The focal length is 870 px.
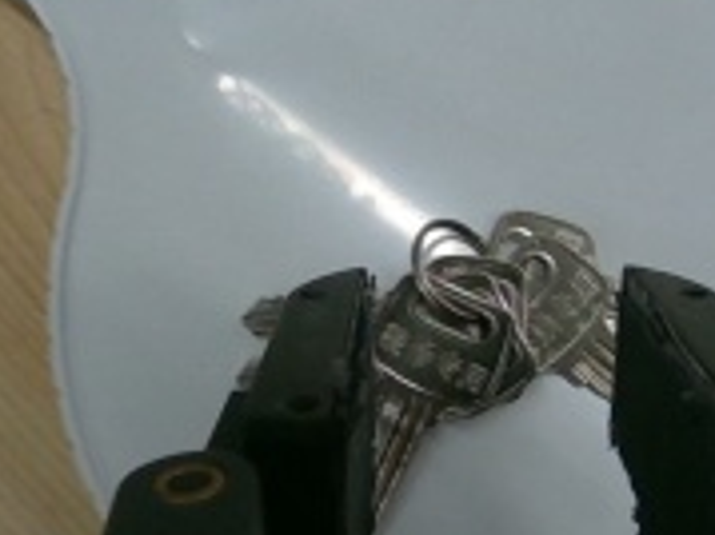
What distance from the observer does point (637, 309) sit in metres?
0.094

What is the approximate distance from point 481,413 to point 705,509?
8.3 cm

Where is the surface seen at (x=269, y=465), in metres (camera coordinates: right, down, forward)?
(-0.007, 0.017, 0.075)

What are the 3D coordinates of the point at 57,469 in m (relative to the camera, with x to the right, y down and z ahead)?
(-0.058, 0.040, 0.174)

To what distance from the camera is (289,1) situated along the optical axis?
177mm

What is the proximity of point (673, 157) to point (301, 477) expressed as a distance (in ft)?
0.384

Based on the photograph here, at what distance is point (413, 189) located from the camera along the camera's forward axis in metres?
0.167

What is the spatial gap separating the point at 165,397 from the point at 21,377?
36 mm

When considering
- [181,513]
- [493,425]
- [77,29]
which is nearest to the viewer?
[181,513]

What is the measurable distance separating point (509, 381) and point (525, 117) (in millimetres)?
52

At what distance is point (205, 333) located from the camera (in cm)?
16.4

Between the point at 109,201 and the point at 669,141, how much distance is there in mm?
108

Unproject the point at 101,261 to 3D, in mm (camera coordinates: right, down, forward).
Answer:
(-48, -1, 168)

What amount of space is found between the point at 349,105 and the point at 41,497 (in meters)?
0.097

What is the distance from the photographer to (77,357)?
0.164 metres

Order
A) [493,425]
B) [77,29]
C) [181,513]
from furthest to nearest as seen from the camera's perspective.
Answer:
[77,29]
[493,425]
[181,513]

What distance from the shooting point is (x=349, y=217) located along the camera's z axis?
167 mm

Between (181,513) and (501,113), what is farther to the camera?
(501,113)

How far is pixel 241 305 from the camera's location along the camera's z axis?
6.48 inches

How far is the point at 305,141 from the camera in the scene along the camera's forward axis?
0.560 feet

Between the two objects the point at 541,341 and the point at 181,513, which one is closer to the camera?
the point at 181,513

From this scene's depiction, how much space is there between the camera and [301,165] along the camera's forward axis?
17.0 cm

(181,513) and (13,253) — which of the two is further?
(13,253)
